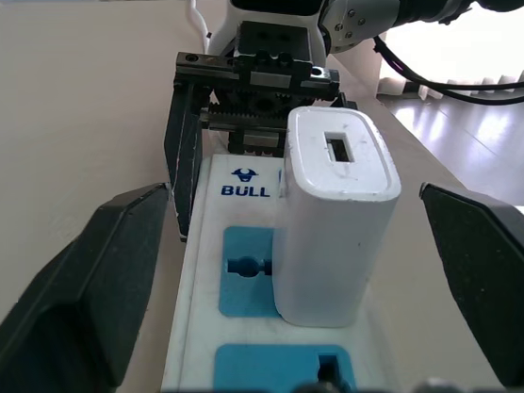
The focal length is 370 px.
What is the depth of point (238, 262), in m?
0.124
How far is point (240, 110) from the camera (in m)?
0.190
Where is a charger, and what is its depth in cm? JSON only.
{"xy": [335, 214], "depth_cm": 8.5}
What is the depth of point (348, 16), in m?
0.254
